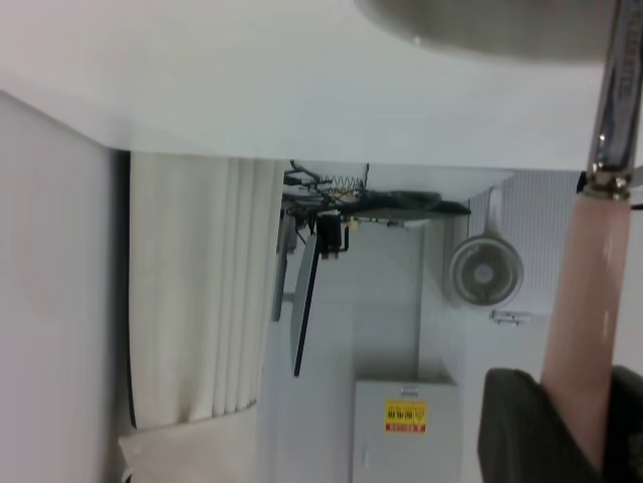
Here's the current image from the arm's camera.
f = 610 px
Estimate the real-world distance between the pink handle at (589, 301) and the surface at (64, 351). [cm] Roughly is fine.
Just about 62 centimetres.

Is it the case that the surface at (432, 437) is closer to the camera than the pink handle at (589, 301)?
no

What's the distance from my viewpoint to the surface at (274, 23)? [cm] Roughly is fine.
I'd estimate 32 centimetres.

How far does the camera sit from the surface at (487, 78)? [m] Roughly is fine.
Roughly 0.39 metres from the viewpoint.

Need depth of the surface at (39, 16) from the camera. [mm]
It's roughly 337 millimetres from the lens.

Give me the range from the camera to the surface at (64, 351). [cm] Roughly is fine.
It's about 64 centimetres away.

